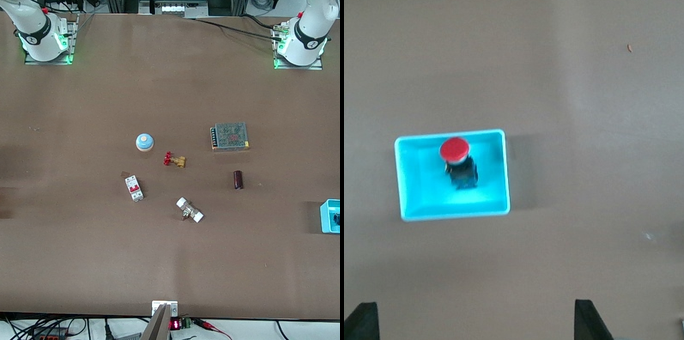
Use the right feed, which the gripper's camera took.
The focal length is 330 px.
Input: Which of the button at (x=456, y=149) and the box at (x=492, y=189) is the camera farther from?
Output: The box.
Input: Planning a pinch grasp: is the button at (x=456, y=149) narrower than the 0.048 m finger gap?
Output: Yes.
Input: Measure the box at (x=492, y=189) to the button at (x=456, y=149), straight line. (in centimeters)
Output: 10.3 cm.
